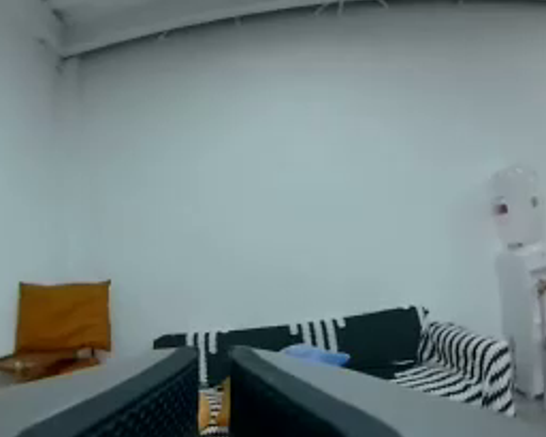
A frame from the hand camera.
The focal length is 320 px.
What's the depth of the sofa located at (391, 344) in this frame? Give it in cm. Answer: 170 cm
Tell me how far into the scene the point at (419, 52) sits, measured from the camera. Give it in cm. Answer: 207 cm
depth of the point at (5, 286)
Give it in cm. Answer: 131 cm
